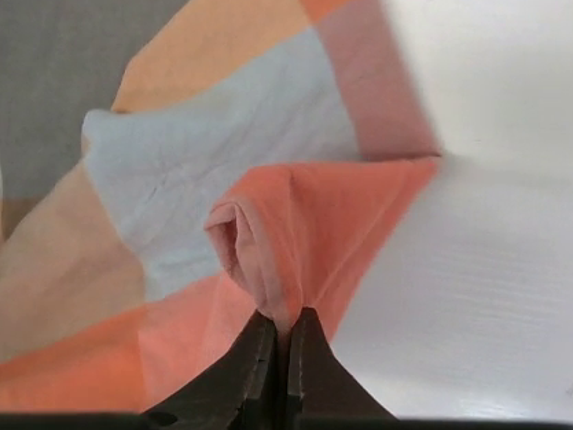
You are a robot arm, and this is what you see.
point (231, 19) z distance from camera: 24.0 cm
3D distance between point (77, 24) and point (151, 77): 4.0 cm
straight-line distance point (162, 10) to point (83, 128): 6.4 cm
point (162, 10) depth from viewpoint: 24.4 cm
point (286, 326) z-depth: 12.5 cm
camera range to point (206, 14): 24.1 cm
